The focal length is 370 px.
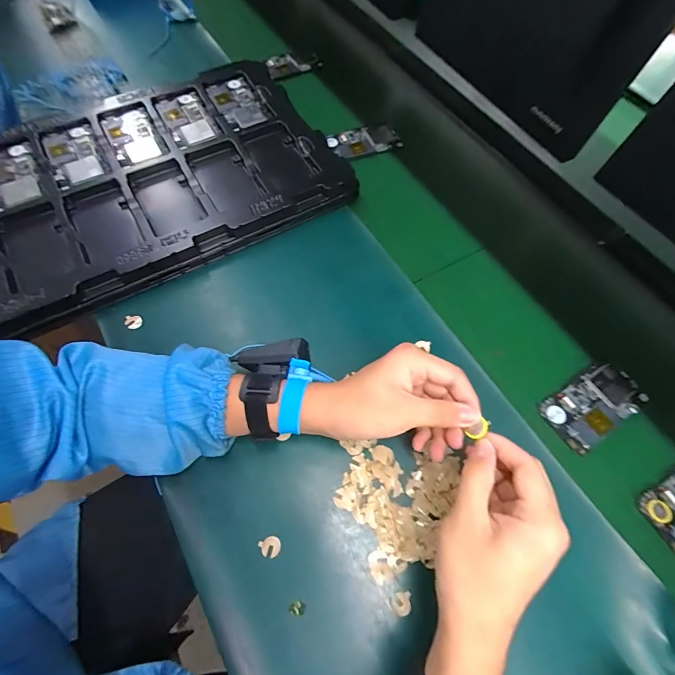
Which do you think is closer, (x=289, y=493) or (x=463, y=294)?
(x=289, y=493)

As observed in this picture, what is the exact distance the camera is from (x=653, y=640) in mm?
320

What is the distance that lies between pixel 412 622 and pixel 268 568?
135 mm

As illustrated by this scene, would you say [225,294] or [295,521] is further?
[225,294]

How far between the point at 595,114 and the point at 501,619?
0.581m

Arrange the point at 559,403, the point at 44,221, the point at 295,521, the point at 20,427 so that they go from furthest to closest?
1. the point at 44,221
2. the point at 559,403
3. the point at 295,521
4. the point at 20,427

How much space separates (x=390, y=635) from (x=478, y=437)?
18.6cm

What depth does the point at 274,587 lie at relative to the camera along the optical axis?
13.18 inches

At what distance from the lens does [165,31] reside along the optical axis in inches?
27.22

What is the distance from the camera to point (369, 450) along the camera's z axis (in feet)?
1.259

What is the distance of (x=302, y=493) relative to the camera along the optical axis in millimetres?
366

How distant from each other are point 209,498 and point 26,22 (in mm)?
976

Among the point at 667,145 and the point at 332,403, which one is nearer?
the point at 332,403

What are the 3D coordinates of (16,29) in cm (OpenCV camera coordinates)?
(-64.5, -62.1, 74.2)

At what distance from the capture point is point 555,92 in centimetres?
49.9

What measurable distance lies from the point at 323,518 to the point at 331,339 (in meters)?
0.299

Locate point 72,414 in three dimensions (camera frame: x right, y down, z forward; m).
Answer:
(-0.224, 0.065, 0.312)

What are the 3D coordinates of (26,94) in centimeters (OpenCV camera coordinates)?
(-49.5, -38.8, 58.7)

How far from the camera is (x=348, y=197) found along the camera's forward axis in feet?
1.711

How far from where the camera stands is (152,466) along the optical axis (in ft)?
1.131

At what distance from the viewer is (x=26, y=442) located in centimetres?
28.9

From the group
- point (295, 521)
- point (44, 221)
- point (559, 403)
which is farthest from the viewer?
point (44, 221)
